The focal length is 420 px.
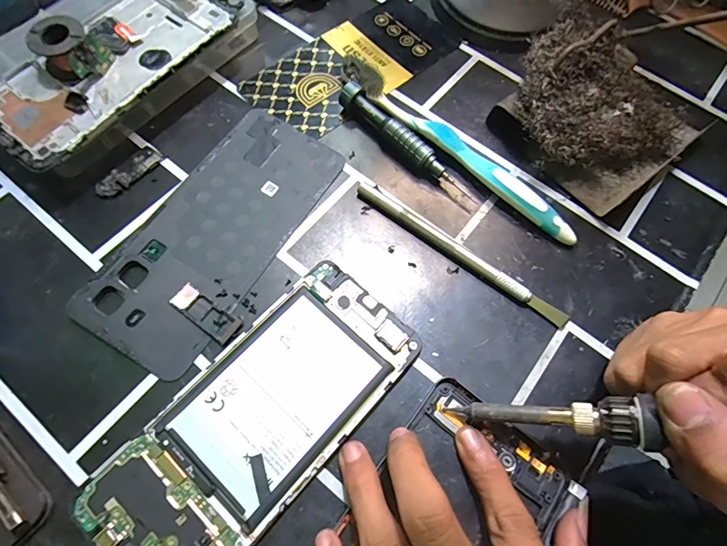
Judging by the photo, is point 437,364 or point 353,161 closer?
point 437,364

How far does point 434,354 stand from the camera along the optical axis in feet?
0.73

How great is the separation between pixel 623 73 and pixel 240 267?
26.5 cm

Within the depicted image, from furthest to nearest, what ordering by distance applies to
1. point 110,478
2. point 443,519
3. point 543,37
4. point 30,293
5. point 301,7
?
1. point 301,7
2. point 543,37
3. point 30,293
4. point 110,478
5. point 443,519

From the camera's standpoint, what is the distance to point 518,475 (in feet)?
0.66

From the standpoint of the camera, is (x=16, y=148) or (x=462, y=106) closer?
(x=16, y=148)

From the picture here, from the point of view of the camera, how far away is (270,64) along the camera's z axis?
0.30m

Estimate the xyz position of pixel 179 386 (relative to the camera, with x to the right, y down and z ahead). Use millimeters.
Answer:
(-91, 56, 209)

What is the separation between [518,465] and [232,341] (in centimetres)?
15.4

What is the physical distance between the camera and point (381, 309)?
0.22 metres

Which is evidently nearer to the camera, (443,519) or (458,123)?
(443,519)

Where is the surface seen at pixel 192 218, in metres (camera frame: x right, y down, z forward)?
(-0.099, -0.032, 0.244)

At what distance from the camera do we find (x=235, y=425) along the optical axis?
197 millimetres

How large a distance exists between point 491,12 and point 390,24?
73mm

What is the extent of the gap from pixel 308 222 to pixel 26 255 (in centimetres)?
15.7

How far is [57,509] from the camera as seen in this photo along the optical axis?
0.18m

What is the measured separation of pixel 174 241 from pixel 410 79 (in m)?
0.19

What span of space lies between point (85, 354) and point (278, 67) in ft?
0.72

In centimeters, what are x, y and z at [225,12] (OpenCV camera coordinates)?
(-8.9, -16.8, 27.1)

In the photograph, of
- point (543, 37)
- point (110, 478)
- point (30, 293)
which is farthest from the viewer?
point (543, 37)

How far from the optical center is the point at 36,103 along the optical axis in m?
0.24

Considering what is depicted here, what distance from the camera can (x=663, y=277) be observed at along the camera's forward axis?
249mm

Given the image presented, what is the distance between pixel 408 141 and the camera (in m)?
0.26
